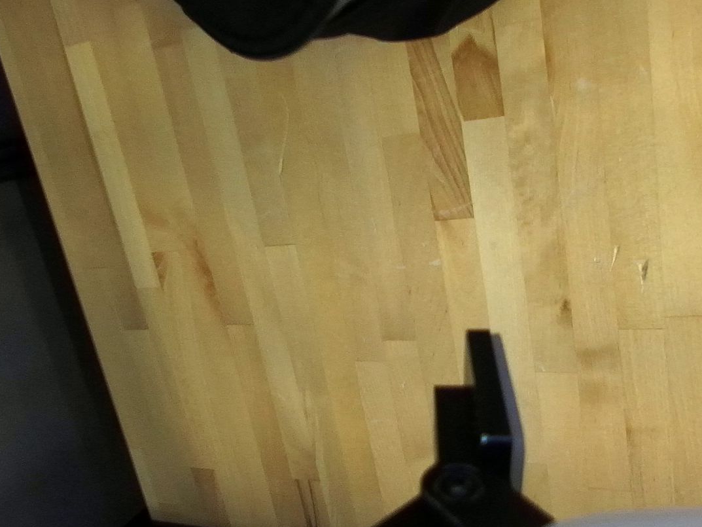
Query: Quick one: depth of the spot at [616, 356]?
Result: It's about 16.6in away.
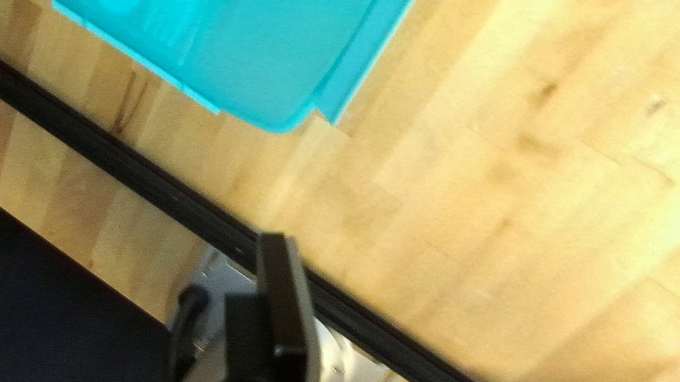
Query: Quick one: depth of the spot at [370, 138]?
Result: It's about 20.0in away.
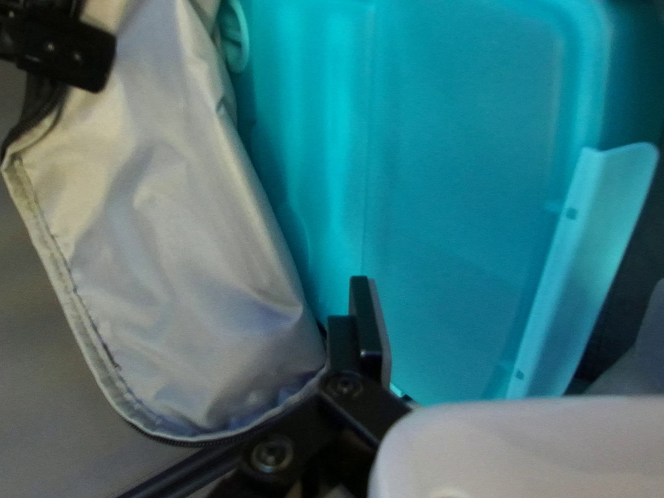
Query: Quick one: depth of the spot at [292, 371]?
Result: It's about 11.2in away.
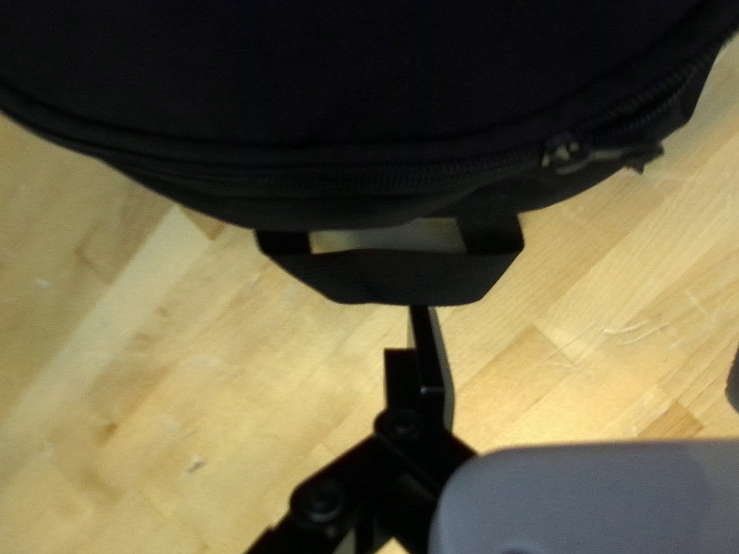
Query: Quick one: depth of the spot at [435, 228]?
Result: It's about 9.9in away.
